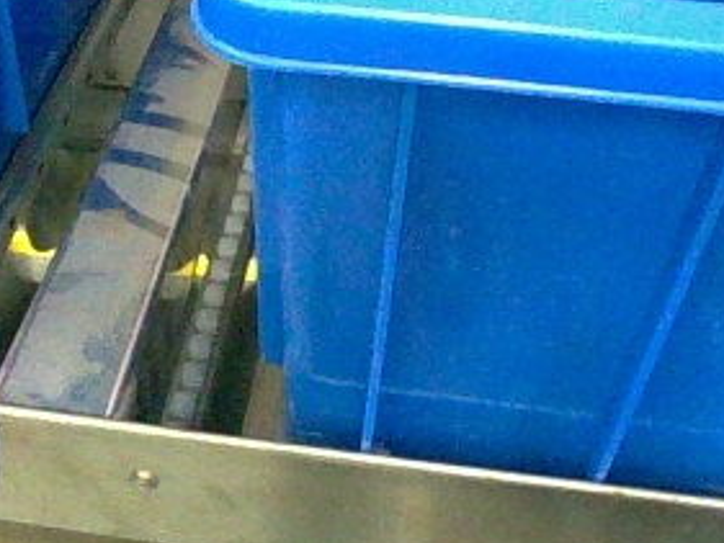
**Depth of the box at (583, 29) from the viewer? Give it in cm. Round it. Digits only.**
18

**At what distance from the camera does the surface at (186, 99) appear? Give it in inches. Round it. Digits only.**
16

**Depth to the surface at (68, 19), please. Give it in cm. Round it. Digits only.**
45

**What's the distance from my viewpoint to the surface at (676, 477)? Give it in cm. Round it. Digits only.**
30

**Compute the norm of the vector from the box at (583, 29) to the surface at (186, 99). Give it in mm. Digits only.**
248

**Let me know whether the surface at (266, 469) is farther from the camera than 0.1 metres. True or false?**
true

